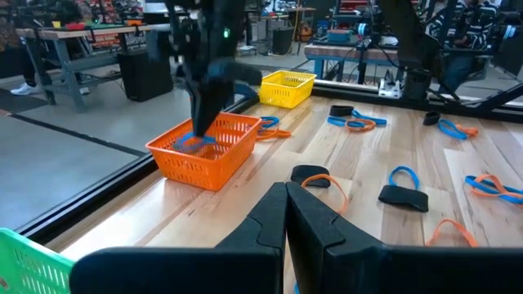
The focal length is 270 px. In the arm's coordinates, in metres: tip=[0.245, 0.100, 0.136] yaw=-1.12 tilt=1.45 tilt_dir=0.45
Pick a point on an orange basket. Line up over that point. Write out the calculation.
Orange basket: at (204, 168)
Spot straight below the gripper: below the image
Offset right in the image: about -0.086 m
Offset up in the image: about 0.194 m
Image right, in the arm's axes = (cos(yaw), sin(yaw)) = (cos(-1.12), sin(-1.12)) = (0.436, -0.900)
Image up, in the arm's axes = (-sin(yaw), cos(yaw)) = (0.900, 0.436)
Move = offset right * image right + offset up * image up = -0.086 * (0.436, -0.900) + 0.194 * (0.900, 0.436) = (0.137, 0.162) m
New position = tip + move = (0.245, 0.100) + (0.137, 0.162) = (0.382, 0.262) m
Distance to move = sqrt(0.137^2 + 0.162^2) = 0.212 m
Lined up before the move (within 0.02 m)? 0.212 >= 0.02, so no
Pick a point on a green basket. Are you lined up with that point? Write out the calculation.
Green basket: at (35, 269)
Spot straight below the gripper: below the image
Offset right in the image: about -0.195 m
Offset up in the image: about 0.054 m
Image right, in the arm's axes = (cos(yaw), sin(yaw)) = (cos(-1.12), sin(-1.12)) = (0.436, -0.900)
Image up, in the arm's axes = (-sin(yaw), cos(yaw)) = (0.900, 0.436)
Move = offset right * image right + offset up * image up = -0.195 * (0.436, -0.900) + 0.054 * (0.900, 0.436) = (-0.036, 0.199) m
New position = tip + move = (0.245, 0.100) + (-0.036, 0.199) = (0.209, 0.299) m
Distance to move = sqrt((-0.036)^2 + 0.199^2) = 0.202 m
Lined up (within 0.02 m)? 0.202 >= 0.02, so no
